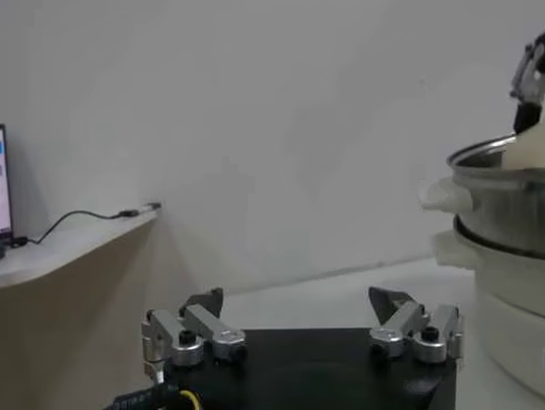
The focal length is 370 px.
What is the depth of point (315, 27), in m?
0.642
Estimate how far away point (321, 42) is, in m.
0.646
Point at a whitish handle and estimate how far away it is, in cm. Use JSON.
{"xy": [444, 196], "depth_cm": 35.5}
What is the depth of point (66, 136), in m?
0.745
